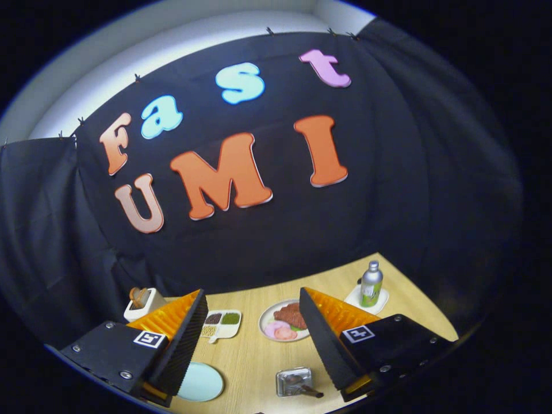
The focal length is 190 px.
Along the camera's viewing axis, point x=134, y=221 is 77 centimetres out.
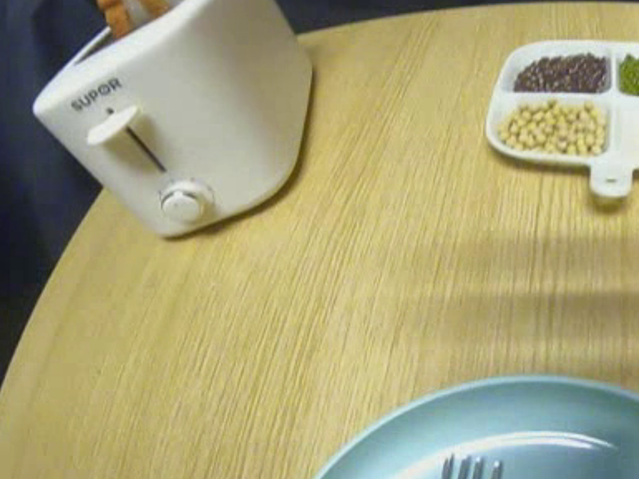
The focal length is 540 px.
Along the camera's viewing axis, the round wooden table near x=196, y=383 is 31 centimetres out.
